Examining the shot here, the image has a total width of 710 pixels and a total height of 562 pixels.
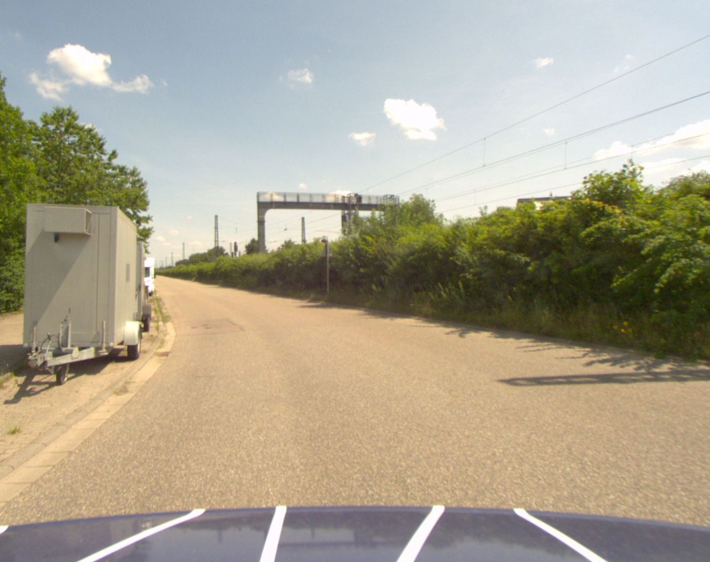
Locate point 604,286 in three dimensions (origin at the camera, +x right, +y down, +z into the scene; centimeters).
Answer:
(474, 9, 1001)

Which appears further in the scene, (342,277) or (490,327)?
(342,277)

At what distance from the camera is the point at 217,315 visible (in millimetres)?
17488

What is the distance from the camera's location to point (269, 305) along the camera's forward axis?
21.3m

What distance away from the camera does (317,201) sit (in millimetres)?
48937

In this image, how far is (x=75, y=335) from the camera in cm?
665

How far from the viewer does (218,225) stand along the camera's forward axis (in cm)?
7520

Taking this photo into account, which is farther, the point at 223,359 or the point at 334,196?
the point at 334,196

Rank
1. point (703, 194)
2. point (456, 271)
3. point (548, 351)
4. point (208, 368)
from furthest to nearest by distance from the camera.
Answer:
point (703, 194) → point (456, 271) → point (548, 351) → point (208, 368)

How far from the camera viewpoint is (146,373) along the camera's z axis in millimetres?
7725

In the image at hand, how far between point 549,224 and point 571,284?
6.42ft

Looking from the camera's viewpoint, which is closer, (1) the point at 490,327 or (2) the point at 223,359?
(2) the point at 223,359

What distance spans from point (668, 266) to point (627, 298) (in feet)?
5.44

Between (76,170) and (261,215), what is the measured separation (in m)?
23.7

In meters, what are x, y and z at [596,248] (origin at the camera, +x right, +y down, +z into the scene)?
(4.65, -0.65, 10.13)

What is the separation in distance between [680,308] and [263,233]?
1615 inches

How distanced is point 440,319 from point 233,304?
12726mm

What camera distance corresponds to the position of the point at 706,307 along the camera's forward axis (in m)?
8.14

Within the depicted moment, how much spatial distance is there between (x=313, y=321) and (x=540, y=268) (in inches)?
266

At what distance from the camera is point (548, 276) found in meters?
10.8

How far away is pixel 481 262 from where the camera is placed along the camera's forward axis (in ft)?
43.2

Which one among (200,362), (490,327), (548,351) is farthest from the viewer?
(490,327)

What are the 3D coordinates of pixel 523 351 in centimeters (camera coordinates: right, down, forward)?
(301, 131, 927)
